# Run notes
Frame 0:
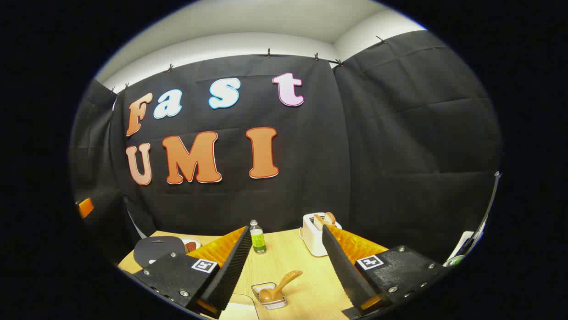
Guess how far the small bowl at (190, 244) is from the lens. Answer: 56.3 cm or so.
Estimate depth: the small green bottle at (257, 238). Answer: That's 54.7 cm.
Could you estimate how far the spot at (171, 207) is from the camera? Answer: The spot at (171, 207) sits about 68.4 cm away.
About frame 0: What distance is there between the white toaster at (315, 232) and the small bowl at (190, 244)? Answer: 68.6 cm or so.
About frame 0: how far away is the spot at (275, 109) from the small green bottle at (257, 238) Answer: I'd say 77.1 cm.
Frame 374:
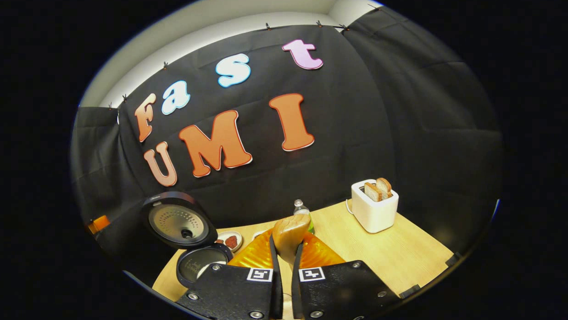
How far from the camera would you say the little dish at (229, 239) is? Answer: 62.0 cm from the camera.
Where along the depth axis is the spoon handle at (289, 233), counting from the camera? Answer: Roughly 9.9 cm from the viewpoint.
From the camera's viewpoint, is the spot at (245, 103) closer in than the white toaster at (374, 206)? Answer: No.
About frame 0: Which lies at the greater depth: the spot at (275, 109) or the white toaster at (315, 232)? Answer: The spot at (275, 109).
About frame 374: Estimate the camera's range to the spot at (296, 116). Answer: Somewhere near 69.2 cm.
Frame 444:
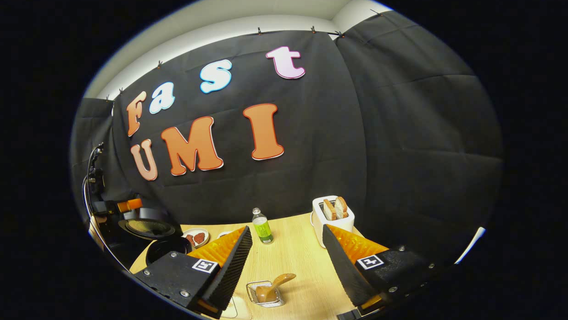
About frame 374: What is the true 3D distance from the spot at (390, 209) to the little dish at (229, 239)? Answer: It comes to 74.9 cm.
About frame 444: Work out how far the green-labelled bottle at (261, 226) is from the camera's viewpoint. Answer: It's 54.0 cm away.
